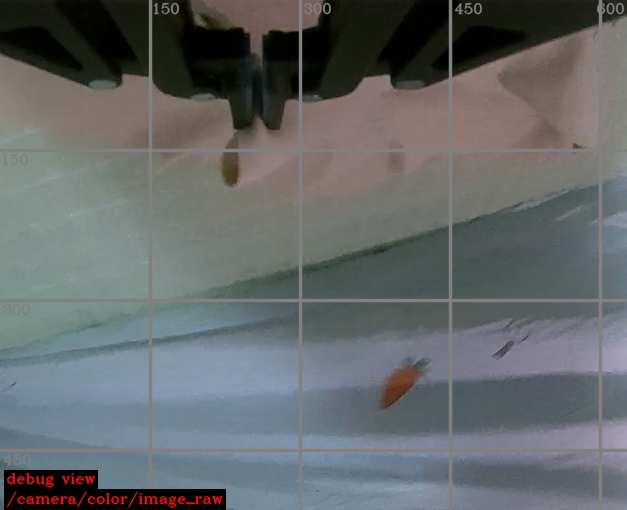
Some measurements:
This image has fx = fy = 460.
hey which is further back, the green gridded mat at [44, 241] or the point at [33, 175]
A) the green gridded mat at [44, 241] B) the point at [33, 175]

A) the green gridded mat at [44, 241]

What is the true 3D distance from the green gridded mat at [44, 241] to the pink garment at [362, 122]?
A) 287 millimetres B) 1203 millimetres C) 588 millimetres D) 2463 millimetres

A) 287 millimetres

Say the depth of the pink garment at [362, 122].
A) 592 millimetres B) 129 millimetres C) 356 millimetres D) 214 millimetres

C) 356 millimetres

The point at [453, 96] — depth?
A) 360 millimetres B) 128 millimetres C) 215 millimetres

A) 360 millimetres

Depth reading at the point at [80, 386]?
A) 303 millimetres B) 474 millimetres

B) 474 millimetres

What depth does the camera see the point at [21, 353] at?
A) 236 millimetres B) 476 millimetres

B) 476 millimetres

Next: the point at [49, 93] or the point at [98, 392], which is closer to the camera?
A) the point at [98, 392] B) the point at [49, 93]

B) the point at [49, 93]

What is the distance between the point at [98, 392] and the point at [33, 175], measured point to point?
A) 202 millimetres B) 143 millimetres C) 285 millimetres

C) 285 millimetres

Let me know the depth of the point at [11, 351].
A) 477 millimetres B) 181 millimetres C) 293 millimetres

A) 477 millimetres

